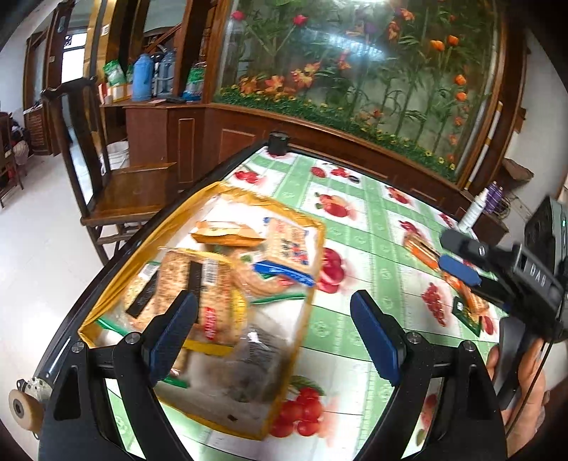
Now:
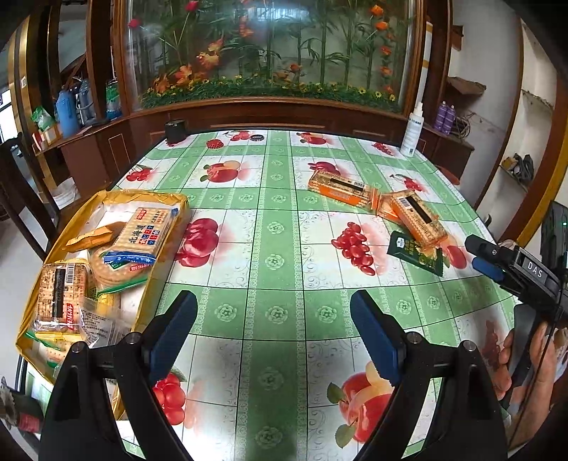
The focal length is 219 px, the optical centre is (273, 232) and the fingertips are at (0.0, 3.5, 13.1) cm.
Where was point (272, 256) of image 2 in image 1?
[386, 297]
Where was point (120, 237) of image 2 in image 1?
[269, 246]
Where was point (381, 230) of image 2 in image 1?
[448, 294]
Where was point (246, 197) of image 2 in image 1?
[359, 239]
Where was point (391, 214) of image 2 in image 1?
[456, 282]
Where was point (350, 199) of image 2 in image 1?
[432, 264]
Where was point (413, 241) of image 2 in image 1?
[467, 307]
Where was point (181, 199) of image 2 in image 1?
[320, 226]
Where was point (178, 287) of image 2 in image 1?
[317, 309]
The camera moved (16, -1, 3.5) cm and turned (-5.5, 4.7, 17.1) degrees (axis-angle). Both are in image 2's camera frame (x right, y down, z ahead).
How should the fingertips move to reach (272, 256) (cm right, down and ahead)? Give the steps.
Same point in image 1: (386, 297)
Lens distortion: too large to triangulate
Depth by eye ≈ 26.4 cm
Right of the camera ≈ 0.0 cm
Down from the camera ≈ 2.8 cm
Offset = (right, down, depth) − fingertips = (0.0, 2.8, 26.4) − (0.0, 3.5, 13.1) = (0.0, -0.7, 13.3) cm
Between the fingers? no
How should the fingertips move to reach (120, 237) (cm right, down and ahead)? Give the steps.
Same point in image 1: (269, 246)
Lens distortion: too large to triangulate
Depth by eye ≈ 21.6 cm
Right of the camera ≈ -18.3 cm
Down from the camera ≈ 0.5 cm
Offset = (right, down, depth) − fingertips = (-18.3, 0.5, 21.6) − (0.0, 3.5, 13.1) = (-18.3, -3.0, 8.5) cm
Between the fingers? no
